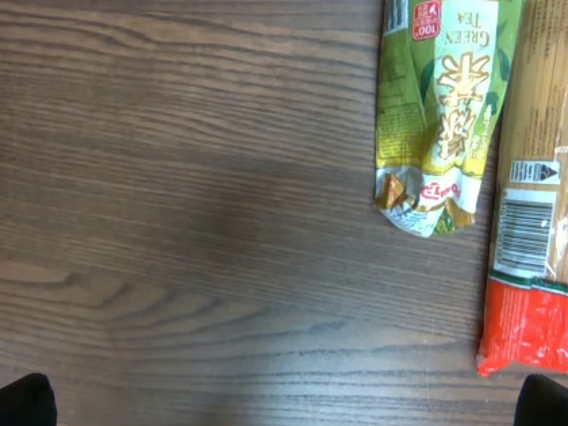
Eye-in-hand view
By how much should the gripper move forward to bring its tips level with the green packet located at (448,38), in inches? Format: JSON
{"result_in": 5.3}

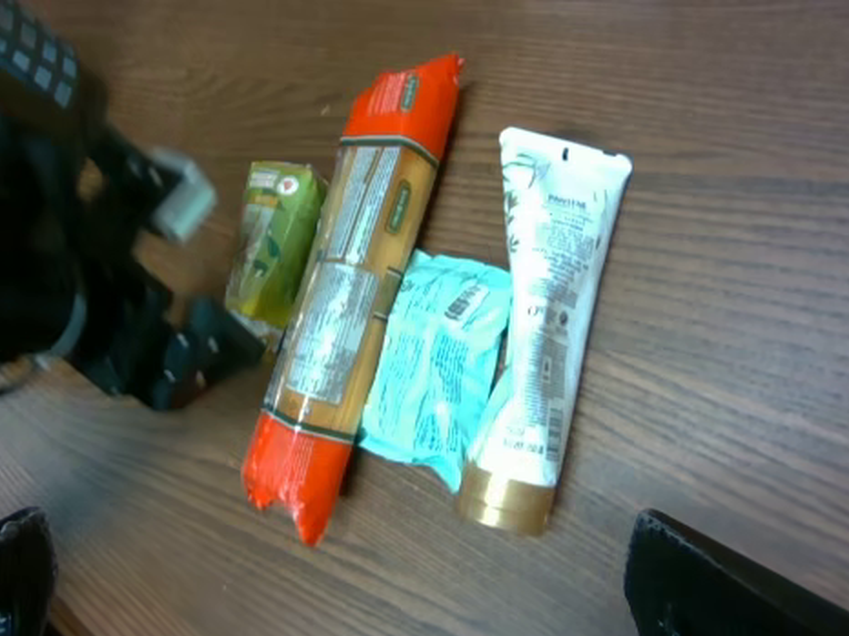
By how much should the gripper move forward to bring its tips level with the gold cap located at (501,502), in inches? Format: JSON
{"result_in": 6.1}

